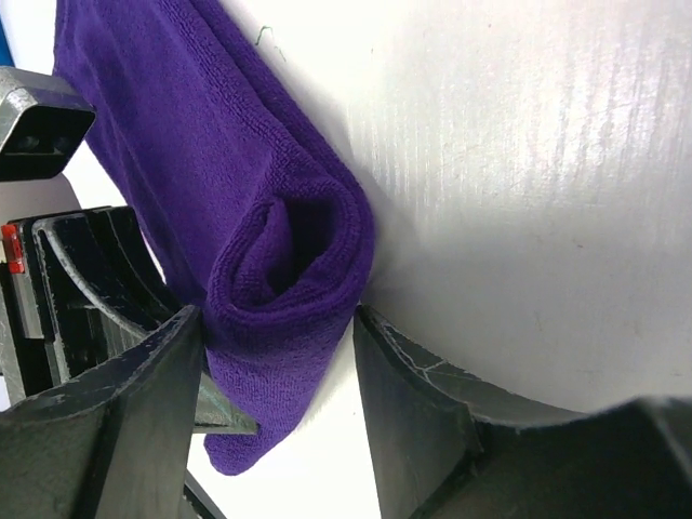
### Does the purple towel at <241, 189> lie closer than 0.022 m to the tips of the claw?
no

